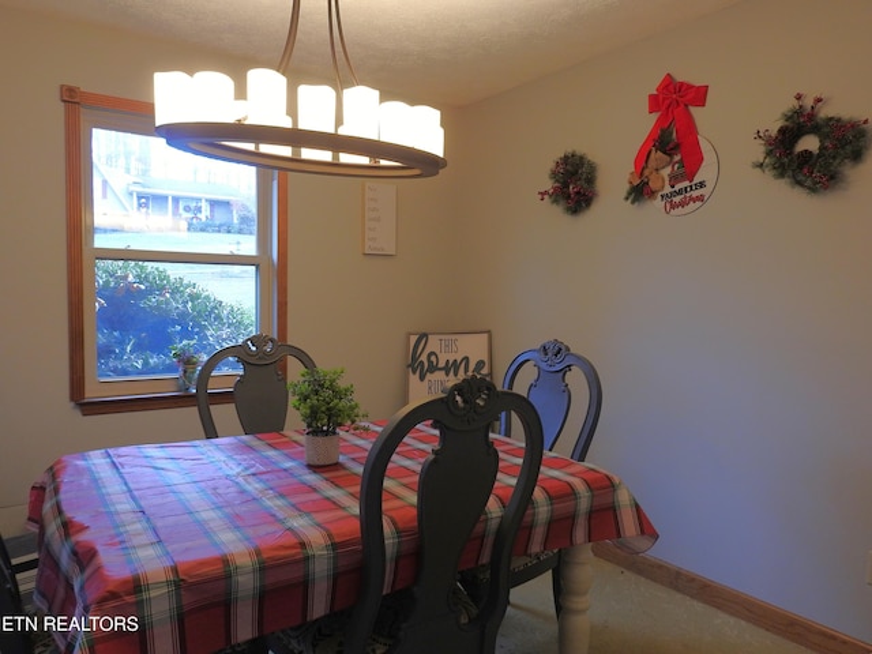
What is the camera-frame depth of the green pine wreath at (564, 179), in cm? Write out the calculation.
Opposite edges: (587, 156), (560, 208)
Real size parallel to the image plane ≈ 28.3 cm
Apparent size = √((587 − 560)² + (208 − 156)²) = 59 px
Focal length ≈ 630 px
Distance from the camera = focal length × real size / apparent size = 630 × 28.3 / 59 = 302.2 cm
